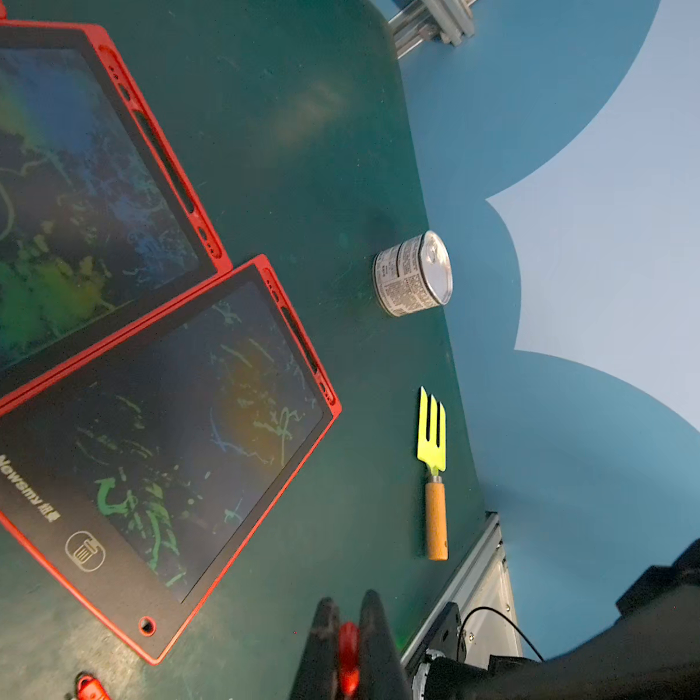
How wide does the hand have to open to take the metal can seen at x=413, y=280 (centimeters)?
Roughly 8.6 centimeters.
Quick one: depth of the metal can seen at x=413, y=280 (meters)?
Roughly 0.397 meters.
